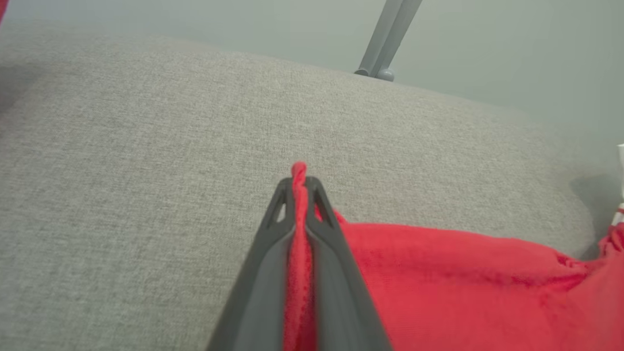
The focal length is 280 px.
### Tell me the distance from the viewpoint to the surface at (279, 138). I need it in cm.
Roughly 18.6 cm.

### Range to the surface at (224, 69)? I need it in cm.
Close to 22.6 cm.

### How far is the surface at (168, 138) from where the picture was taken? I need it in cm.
It's roughly 16.0 cm from the lens.

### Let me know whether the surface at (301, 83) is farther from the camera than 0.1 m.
yes

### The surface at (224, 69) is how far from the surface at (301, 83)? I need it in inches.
Somewhere around 2.5 in.

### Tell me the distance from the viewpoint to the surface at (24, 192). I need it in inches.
4.6 in.

